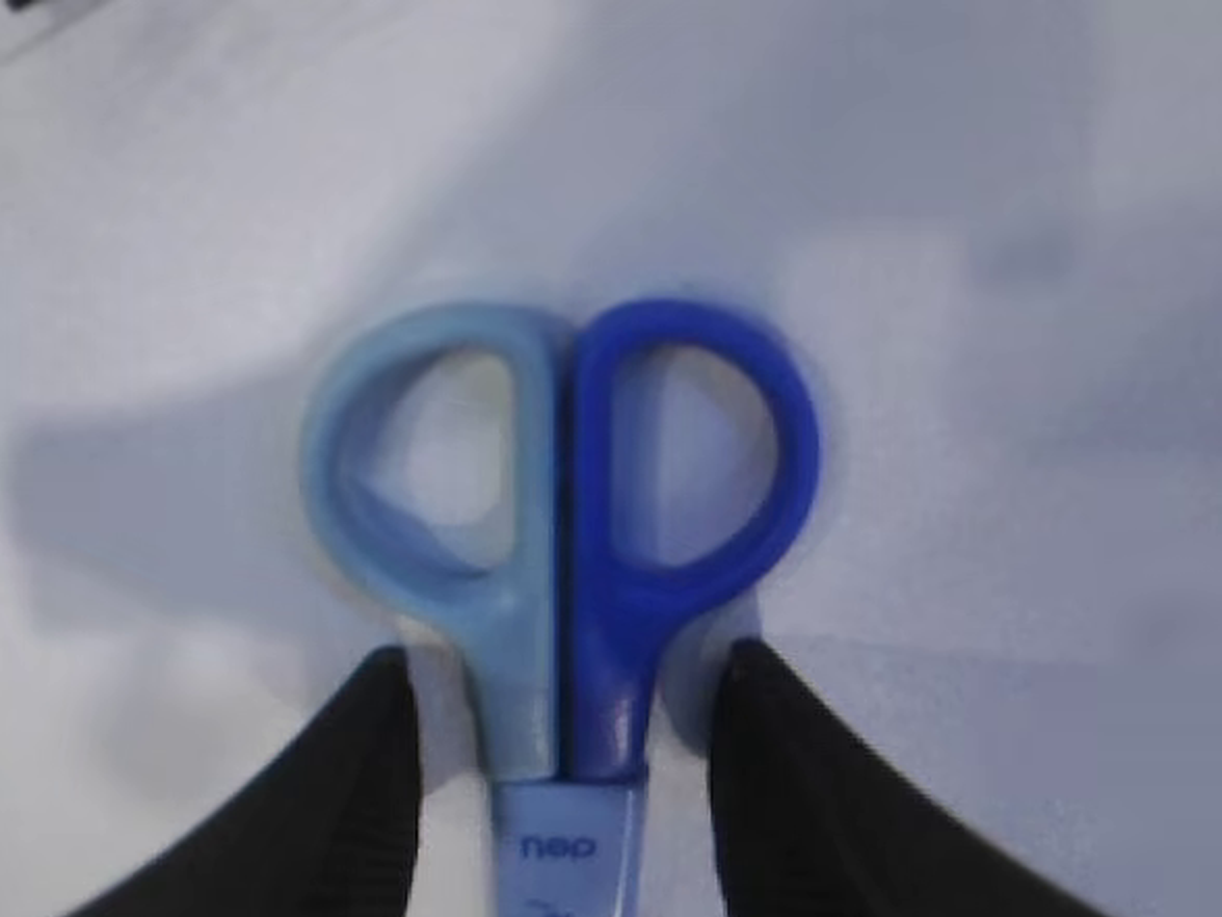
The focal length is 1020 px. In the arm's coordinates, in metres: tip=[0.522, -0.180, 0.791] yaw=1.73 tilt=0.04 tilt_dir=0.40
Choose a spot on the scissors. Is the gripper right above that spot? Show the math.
Scissors: at (562, 633)
Spot straight below the gripper: (560, 673)
Error right in the picture ≈ 0.001 m
Error up in the picture ≈ 0.010 m
Picture right, in the arm's axes = (cos(yaw), sin(yaw)) = (cos(1.73), sin(1.73)) = (-0.159, 0.987)
Picture up, in the arm's axes = (-sin(yaw), cos(yaw)) = (-0.987, -0.159)
Move = error right × picture right + error up × picture up = 0.001 × (-0.159, 0.987) + 0.010 × (-0.987, -0.159) = (-0.010, -0.001) m
Target = tip + move = (0.522, -0.180) + (-0.010, -0.001) = (0.512, -0.181) m
Length of the move = √((-0.010)² + (-0.001)²) = 0.010 m
Lined up (within 0.02 m)? 0.010 < 0.02, so yes
